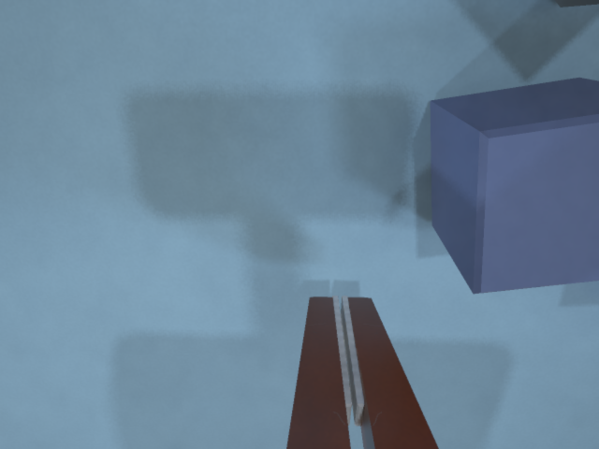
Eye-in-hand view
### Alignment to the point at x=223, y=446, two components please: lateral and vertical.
left: 1.4 inches and down: 2.9 inches

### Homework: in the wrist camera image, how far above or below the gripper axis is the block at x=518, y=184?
up: 1.5 inches

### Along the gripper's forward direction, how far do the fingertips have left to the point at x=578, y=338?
0.4 inches

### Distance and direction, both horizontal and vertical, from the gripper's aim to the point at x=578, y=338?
right: 2.8 inches and down: 0.8 inches

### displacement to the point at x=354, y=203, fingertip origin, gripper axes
right: 0.2 inches, up: 0.8 inches and forward: 0.6 inches

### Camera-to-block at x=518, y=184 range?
2.5 inches

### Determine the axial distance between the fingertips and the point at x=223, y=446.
0.5 inches

